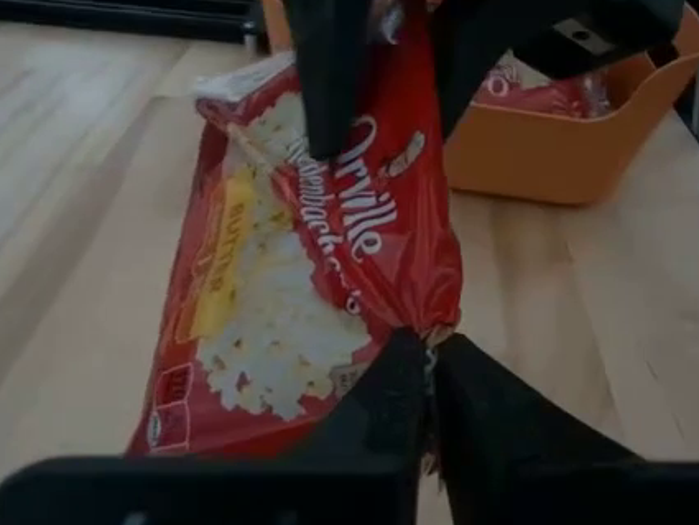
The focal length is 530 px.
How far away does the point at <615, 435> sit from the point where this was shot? 24.0 centimetres
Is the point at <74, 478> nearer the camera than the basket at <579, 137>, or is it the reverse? the point at <74, 478>
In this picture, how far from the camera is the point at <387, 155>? 12.6 centimetres
